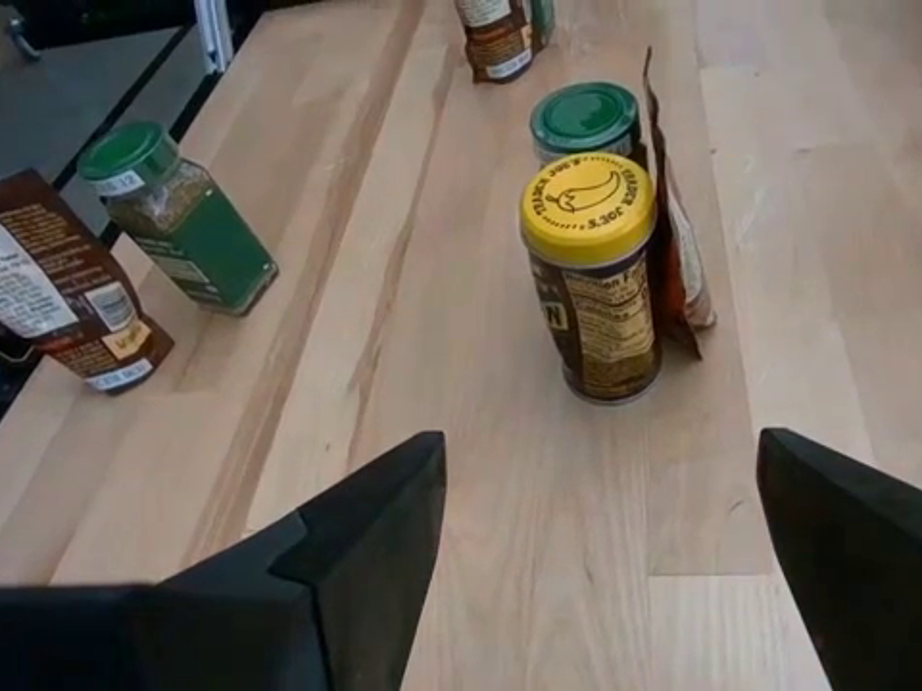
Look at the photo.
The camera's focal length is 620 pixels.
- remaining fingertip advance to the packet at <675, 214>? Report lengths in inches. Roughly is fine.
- 5 inches
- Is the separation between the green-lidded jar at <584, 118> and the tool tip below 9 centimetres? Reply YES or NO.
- NO
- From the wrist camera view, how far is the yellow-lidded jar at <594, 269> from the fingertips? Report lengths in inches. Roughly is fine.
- 5 inches
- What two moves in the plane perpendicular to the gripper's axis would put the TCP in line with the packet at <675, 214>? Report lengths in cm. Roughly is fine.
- right: 4 centimetres, up: 2 centimetres
